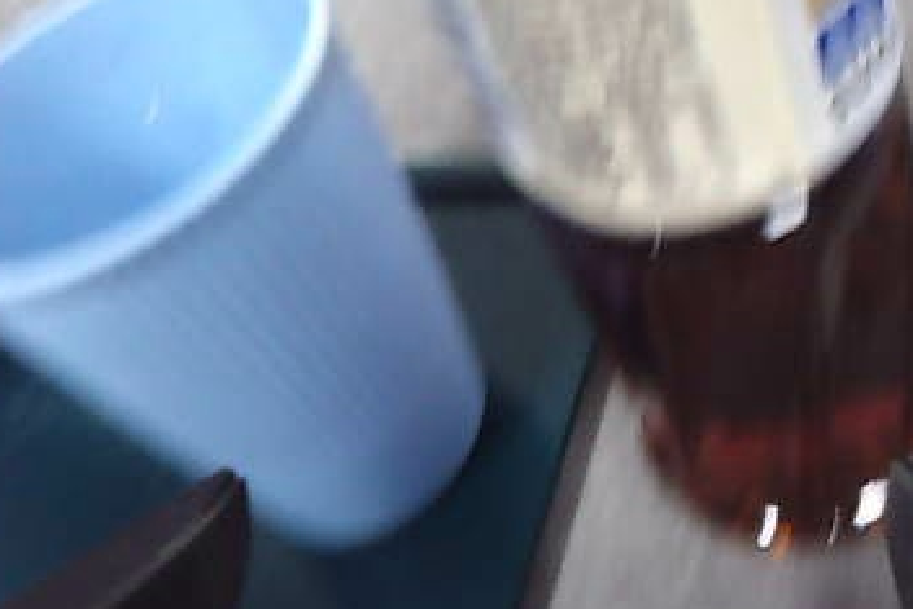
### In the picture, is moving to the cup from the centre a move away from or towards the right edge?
away from

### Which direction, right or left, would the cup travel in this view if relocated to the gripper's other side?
right

